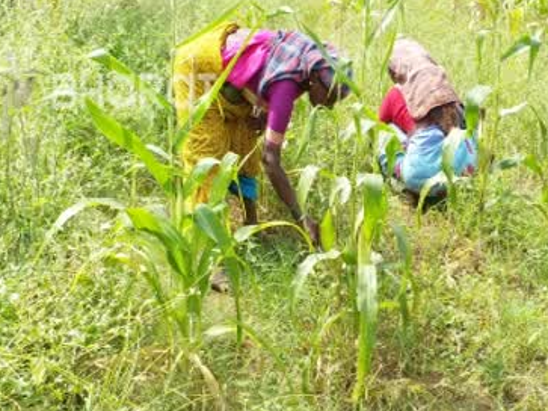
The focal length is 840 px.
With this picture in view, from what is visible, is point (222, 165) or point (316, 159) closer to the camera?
point (222, 165)

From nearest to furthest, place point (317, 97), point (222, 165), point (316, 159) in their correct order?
point (222, 165)
point (317, 97)
point (316, 159)

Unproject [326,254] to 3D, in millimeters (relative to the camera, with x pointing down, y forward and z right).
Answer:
(143, 2442, 155)

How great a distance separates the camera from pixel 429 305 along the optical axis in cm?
291

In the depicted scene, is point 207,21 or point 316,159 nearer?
point 316,159

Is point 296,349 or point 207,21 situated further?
point 207,21

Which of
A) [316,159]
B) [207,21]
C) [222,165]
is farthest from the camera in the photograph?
[207,21]

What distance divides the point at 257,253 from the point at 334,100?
0.69m

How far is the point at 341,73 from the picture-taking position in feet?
8.57

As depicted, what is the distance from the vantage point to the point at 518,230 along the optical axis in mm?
3461

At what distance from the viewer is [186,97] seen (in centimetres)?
339

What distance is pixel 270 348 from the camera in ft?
8.16

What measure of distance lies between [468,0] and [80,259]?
502cm

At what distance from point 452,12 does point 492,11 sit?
1.10 m

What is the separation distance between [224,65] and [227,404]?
4.47 ft

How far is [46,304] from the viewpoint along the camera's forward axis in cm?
226

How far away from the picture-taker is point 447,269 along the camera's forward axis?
311 centimetres

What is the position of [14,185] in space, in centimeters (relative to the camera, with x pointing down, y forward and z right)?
(-6, 277, -81)

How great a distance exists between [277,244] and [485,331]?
98 centimetres

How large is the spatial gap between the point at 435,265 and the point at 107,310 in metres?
1.34

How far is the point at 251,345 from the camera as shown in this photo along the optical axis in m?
2.77

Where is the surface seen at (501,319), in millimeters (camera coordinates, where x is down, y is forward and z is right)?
(405, 2904, 806)

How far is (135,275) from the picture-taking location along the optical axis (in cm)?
246
